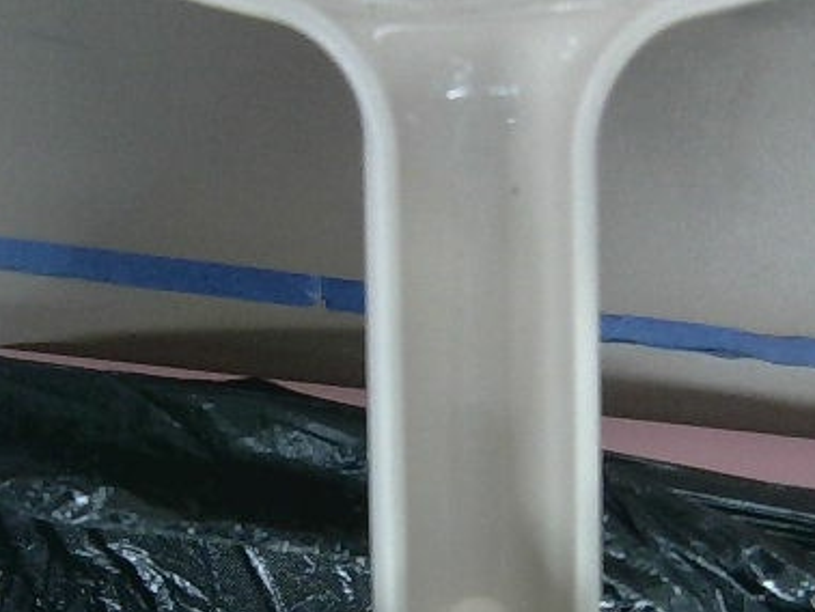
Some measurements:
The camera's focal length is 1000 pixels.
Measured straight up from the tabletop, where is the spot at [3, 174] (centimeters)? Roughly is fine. 0 cm
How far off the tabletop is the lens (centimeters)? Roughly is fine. 28 cm
